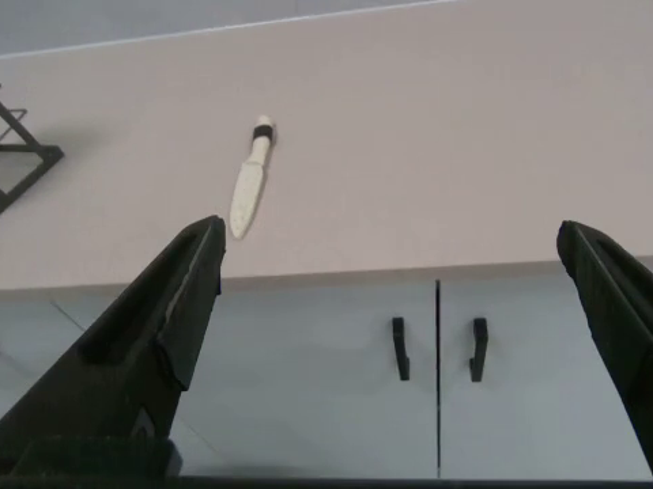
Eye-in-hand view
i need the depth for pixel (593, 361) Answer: 48.8 centimetres
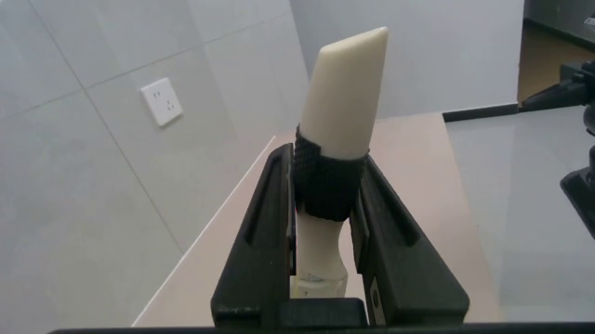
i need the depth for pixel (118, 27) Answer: 57.2 centimetres
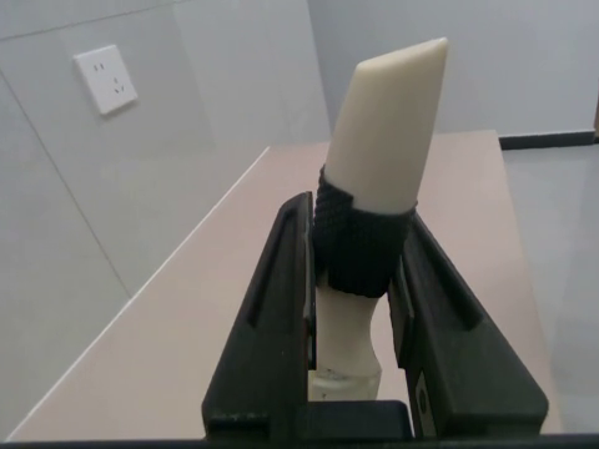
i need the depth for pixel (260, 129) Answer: 113.6 centimetres
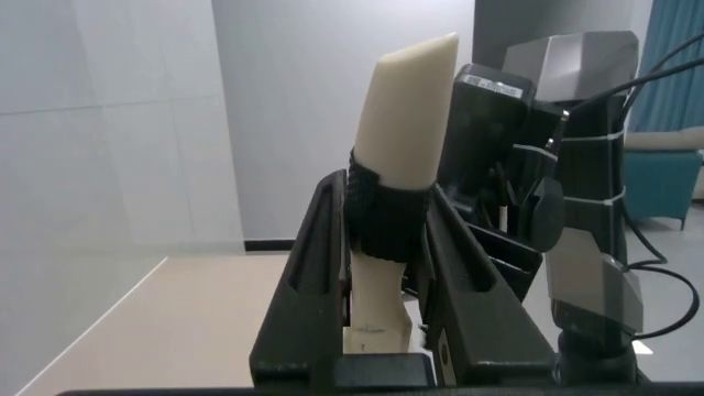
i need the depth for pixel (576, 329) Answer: 39.9 centimetres
